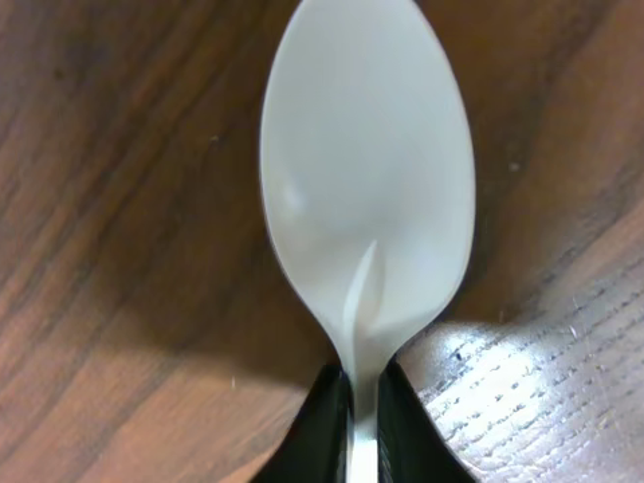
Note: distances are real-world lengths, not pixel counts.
The segment joining the spot at column 487, row 234 and the spot at column 223, row 200 has a length of 5.3 centimeters.
The segment joining the spot at column 340, row 138 and the spot at column 74, row 428 has a length of 10.1 centimeters.
The segment joining the spot at column 270, row 79 and the spot at column 79, row 150 has a length of 4.3 centimeters.
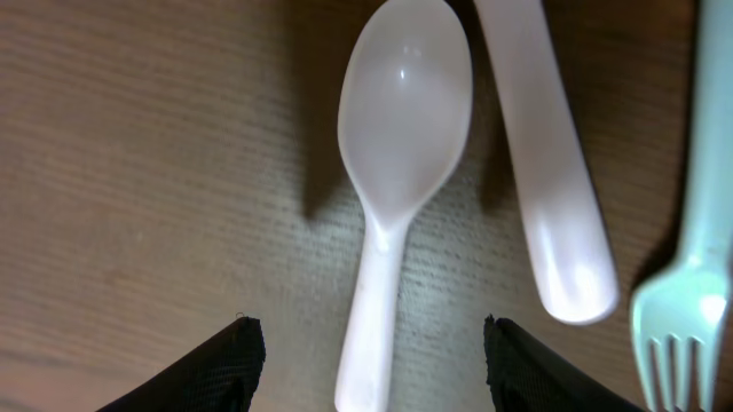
The segment joining the spot at column 648, row 274 and the spot at column 711, row 96 has a length of 5.4 centimeters.
The segment joining the spot at column 396, row 252 and the spot at column 301, row 179 has a length of 3.8 centimeters.
The segment joining the spot at column 545, row 92 and the spot at column 234, row 262 has a length of 10.9 centimeters.
